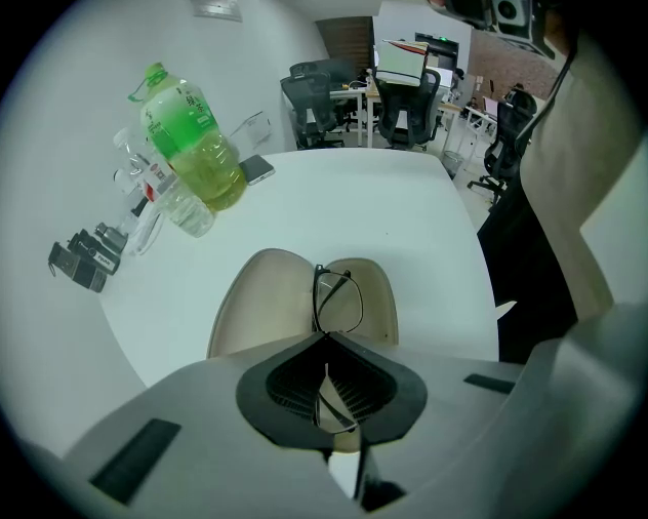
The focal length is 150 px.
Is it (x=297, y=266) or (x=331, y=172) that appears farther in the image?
(x=331, y=172)

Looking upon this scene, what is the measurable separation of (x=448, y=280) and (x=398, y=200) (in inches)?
5.62

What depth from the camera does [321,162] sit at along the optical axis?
31.0 centimetres

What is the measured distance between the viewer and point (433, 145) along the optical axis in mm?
1720

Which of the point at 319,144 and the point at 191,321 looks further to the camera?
the point at 319,144

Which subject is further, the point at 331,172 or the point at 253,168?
the point at 253,168

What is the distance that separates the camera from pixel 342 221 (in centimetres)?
21.8

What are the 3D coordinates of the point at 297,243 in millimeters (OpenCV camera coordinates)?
(-36, -22, 210)

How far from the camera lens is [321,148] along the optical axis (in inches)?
69.30

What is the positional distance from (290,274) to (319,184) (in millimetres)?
197

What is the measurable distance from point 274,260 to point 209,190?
222mm

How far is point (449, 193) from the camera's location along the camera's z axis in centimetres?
22.2

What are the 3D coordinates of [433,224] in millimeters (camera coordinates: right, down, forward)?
(160, -52, 196)

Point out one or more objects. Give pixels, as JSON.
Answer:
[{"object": "beige glasses case", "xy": [262, 304]}]

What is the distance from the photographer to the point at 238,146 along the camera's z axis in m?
0.797

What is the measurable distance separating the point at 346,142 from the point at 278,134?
4.030ft

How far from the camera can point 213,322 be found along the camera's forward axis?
6.74 inches

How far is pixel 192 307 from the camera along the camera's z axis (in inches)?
7.26
